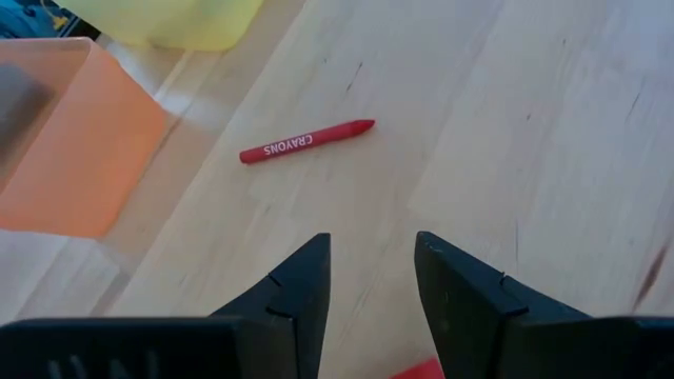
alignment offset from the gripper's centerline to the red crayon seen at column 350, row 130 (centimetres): left 0.5 / up 2.2
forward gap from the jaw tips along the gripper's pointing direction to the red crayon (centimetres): 10.2
